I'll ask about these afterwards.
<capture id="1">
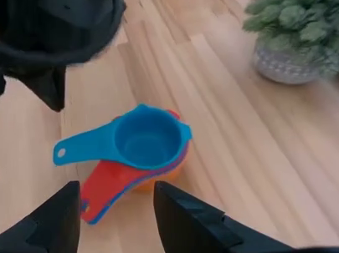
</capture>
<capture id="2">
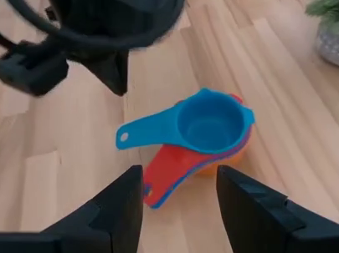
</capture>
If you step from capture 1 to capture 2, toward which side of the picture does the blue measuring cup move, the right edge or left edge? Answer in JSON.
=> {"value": "right edge"}
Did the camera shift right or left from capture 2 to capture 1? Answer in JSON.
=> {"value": "right"}
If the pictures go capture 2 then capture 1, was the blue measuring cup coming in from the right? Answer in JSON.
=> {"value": "yes"}
